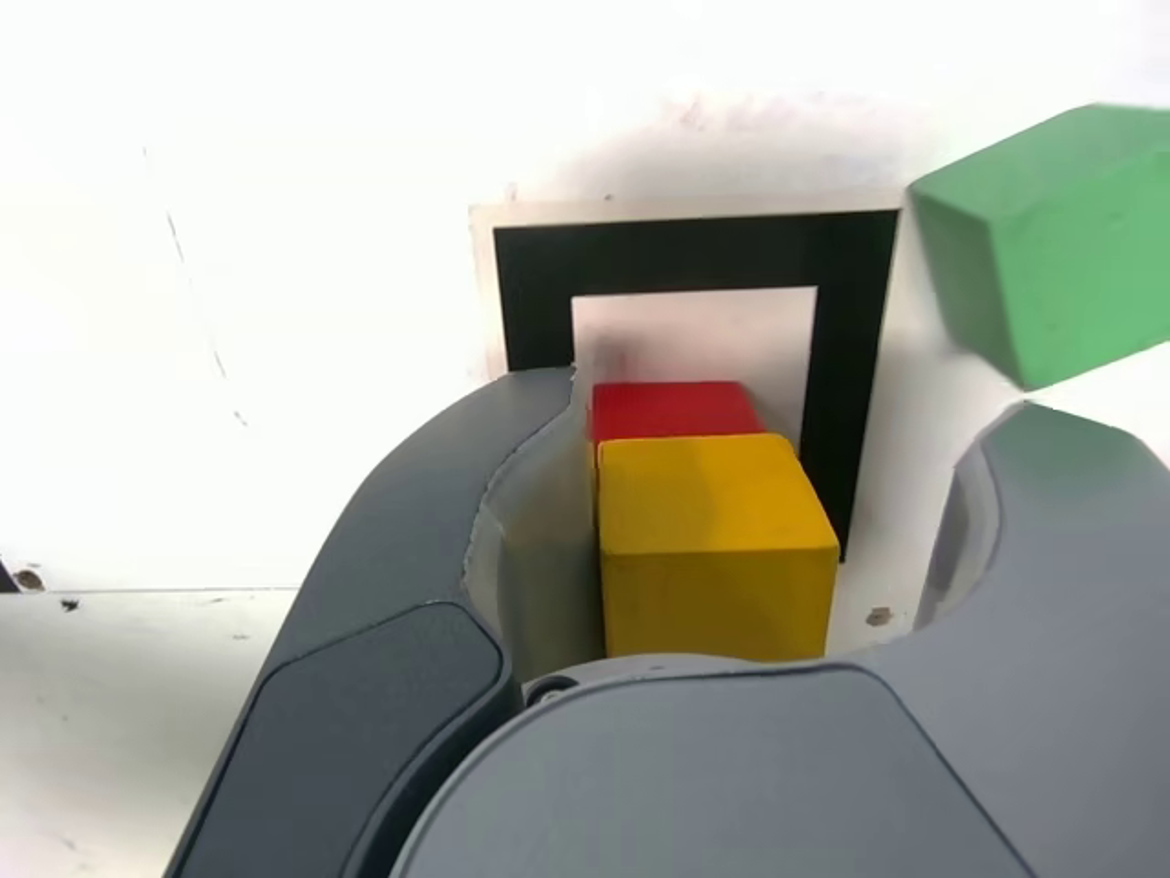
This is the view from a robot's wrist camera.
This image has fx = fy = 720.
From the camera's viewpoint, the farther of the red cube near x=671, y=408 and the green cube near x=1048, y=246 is the red cube.
